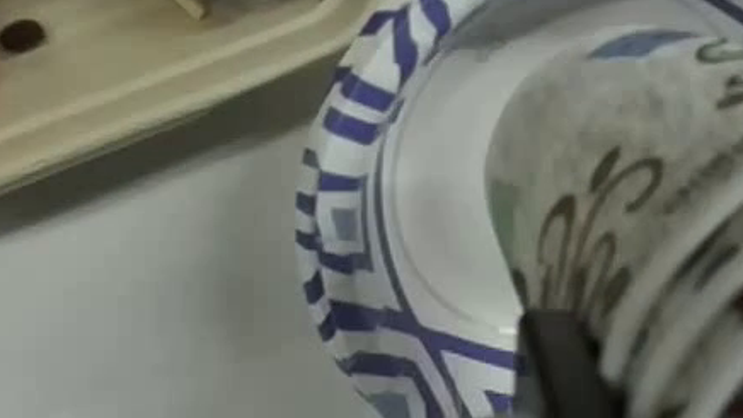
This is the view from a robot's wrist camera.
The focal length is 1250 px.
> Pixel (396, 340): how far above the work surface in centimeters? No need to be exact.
3 centimetres
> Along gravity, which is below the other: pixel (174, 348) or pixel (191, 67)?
Pixel (174, 348)
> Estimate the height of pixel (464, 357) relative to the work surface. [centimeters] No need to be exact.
2 centimetres
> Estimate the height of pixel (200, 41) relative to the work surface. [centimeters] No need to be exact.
2 centimetres
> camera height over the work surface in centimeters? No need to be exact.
30 centimetres
